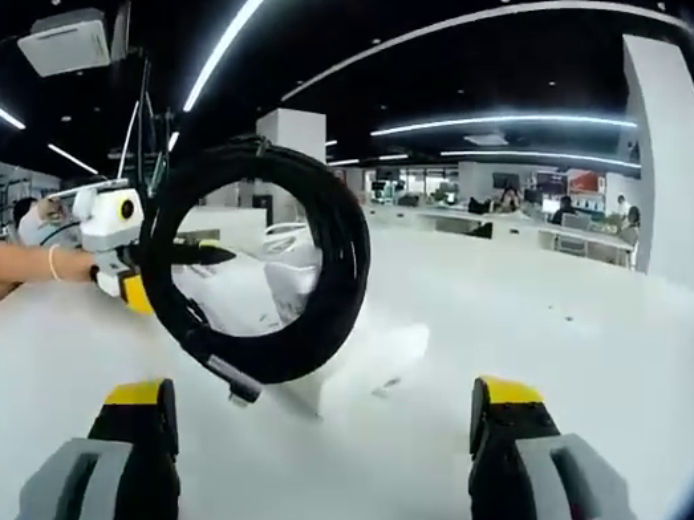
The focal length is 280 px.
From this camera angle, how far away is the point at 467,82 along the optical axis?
312.1 cm

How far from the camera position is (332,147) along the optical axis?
5.335m

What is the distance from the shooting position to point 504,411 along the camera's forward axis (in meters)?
0.075

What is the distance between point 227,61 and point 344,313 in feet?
13.873

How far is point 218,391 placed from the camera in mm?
142

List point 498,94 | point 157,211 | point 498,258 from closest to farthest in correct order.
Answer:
point 157,211, point 498,258, point 498,94

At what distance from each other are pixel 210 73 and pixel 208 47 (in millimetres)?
502

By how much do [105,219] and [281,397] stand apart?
10.11 inches

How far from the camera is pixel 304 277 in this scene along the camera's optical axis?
106mm

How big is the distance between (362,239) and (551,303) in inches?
11.84

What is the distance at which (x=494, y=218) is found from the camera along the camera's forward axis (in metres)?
2.187

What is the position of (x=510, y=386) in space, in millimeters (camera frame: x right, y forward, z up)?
(66, 89, -49)

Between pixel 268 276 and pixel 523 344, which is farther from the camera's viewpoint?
pixel 523 344

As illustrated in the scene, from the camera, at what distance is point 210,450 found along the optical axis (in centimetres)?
9.6

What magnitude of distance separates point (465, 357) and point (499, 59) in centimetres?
372.0

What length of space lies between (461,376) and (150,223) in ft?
0.609

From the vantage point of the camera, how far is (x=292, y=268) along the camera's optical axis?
0.111 metres

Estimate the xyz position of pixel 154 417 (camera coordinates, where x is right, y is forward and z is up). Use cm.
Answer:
(-6.0, 6.3, -5.0)

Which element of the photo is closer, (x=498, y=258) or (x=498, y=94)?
(x=498, y=258)

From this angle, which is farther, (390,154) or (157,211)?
(390,154)

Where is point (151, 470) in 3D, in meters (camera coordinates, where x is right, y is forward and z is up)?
(-0.049, 0.043, -0.055)

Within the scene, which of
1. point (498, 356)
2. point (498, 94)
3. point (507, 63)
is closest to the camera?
point (498, 356)

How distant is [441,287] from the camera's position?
33.1 centimetres
